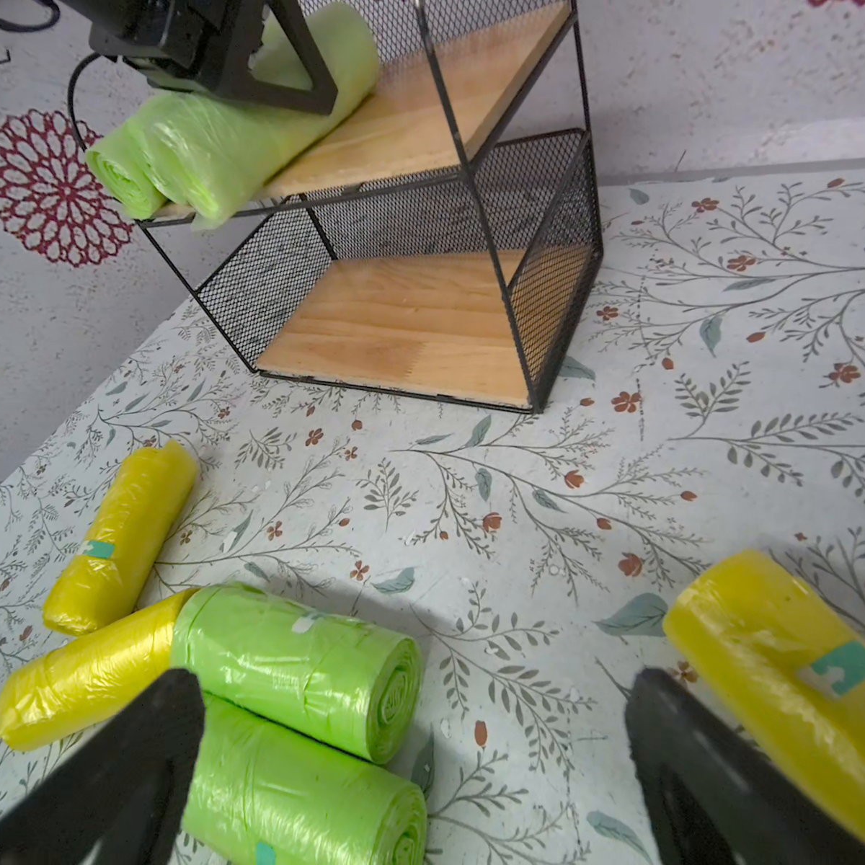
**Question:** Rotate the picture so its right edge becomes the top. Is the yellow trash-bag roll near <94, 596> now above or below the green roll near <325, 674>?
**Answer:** Below.

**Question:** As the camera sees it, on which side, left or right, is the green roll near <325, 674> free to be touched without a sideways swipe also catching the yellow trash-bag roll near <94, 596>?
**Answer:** Right.

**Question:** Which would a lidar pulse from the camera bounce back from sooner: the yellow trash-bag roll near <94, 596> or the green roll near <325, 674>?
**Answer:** The green roll.

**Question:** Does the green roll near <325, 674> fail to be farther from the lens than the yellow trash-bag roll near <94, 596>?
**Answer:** Yes.

